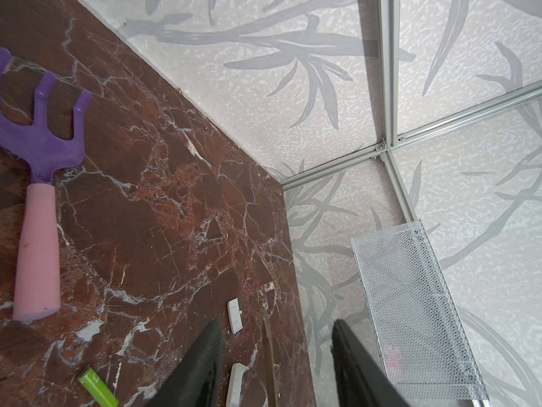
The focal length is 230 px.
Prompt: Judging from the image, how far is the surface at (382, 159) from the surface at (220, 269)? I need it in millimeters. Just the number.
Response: 601

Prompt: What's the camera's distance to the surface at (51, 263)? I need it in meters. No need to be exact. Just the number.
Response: 0.19

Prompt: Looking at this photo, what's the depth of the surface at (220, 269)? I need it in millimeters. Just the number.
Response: 407

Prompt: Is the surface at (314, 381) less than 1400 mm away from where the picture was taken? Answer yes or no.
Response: yes

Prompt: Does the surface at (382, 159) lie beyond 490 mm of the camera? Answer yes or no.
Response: yes

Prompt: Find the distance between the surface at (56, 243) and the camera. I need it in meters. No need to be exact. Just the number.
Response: 0.20

